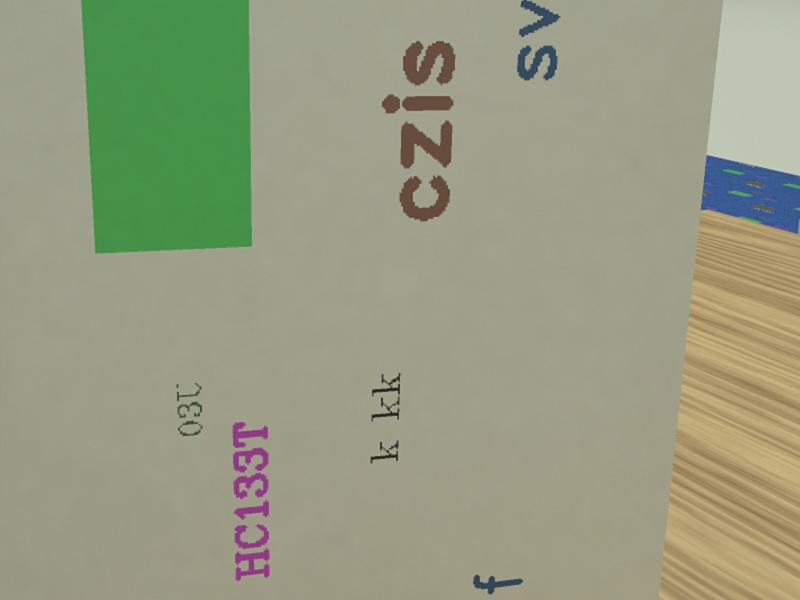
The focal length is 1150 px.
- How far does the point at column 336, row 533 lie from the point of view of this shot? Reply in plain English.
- Approximately 23.9 cm.
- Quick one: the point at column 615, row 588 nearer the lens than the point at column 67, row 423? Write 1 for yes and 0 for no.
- 0
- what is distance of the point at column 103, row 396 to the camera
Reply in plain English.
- 21.7 cm from the camera.
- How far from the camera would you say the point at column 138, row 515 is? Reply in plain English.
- Estimated at 22.6 cm.
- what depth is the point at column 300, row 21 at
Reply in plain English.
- About 20.6 cm.
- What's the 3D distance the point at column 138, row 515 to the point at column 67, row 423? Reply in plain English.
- I'd say 2.4 cm.
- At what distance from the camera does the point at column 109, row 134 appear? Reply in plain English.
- Estimated at 20.3 cm.
